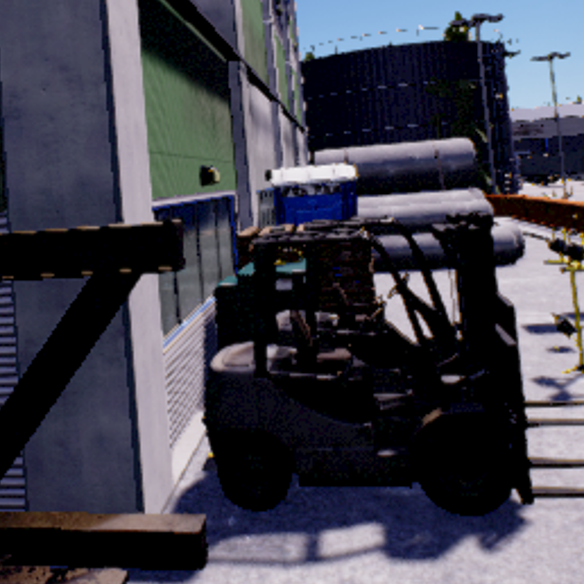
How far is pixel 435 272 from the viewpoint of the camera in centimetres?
2009

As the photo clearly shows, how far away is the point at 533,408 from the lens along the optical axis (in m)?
8.88

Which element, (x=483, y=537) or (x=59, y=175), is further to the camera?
(x=483, y=537)

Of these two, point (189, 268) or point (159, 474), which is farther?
point (189, 268)

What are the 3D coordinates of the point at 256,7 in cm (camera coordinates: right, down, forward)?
(-94, -782, 1893)

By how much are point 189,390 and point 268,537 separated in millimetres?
2860

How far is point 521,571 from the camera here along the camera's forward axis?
557cm

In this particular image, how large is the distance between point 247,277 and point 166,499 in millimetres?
3462

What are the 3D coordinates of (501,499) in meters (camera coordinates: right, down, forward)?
(1.55, 1.51, 6.35)

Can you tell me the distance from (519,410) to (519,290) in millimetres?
10791

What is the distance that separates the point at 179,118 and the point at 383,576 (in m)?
5.58

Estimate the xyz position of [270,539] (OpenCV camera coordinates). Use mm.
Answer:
(-218, 1816, 6052)

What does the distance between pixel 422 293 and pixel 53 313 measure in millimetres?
12170

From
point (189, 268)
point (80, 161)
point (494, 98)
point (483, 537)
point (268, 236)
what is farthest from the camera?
point (494, 98)

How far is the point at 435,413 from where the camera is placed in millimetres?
6401

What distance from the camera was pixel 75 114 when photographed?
548 centimetres

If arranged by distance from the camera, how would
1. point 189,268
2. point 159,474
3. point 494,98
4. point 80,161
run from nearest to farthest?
point 80,161 < point 159,474 < point 189,268 < point 494,98

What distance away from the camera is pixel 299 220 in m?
14.4

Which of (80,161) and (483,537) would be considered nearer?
(80,161)

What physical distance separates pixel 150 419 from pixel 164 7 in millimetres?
4908

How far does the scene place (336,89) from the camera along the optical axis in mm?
55442

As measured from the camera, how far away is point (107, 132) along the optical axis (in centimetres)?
549

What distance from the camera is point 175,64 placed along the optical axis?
8.71m
